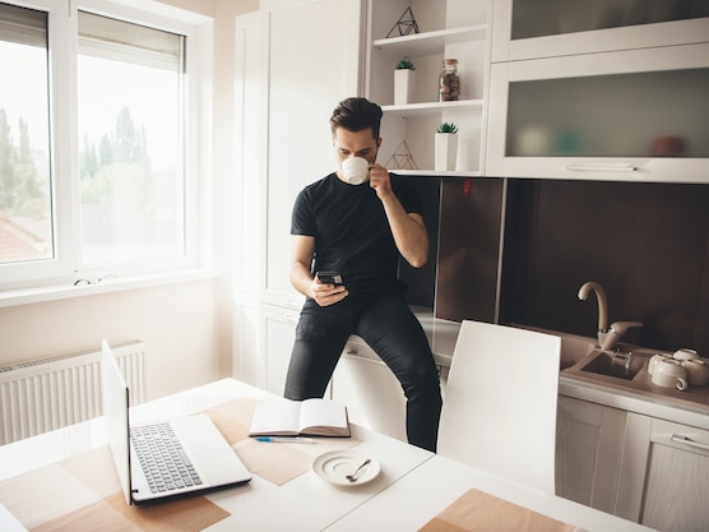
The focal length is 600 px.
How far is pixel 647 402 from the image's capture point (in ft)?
5.99

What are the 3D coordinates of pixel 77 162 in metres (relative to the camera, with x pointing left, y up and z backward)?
(1.39, 0.52, -2.99)

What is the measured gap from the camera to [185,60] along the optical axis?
3494 mm

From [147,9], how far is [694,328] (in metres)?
3.01

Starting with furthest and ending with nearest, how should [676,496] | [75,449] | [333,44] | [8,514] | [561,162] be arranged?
[333,44] > [561,162] > [676,496] > [75,449] > [8,514]

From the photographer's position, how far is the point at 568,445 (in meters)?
2.01

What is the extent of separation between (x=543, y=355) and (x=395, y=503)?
767 mm

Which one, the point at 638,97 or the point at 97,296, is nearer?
the point at 638,97

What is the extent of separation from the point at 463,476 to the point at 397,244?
1113 millimetres

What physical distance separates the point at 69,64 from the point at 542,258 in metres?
2.41

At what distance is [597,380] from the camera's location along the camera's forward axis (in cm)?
196

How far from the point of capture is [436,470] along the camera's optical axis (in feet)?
4.51

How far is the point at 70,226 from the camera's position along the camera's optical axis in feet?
9.82

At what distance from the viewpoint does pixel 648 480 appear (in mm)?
1842

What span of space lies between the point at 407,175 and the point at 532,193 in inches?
22.0

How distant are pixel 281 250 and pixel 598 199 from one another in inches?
56.0

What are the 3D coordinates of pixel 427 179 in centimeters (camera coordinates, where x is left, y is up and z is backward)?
(-34, 41, -281)

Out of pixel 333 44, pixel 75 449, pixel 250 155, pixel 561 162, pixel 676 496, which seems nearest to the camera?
pixel 75 449

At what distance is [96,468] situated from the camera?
133 cm

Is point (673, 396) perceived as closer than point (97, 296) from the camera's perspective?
Yes

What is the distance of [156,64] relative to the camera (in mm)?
3360

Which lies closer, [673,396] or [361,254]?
[673,396]

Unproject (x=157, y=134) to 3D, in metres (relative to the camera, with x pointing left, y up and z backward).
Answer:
(1.13, 0.75, -3.42)
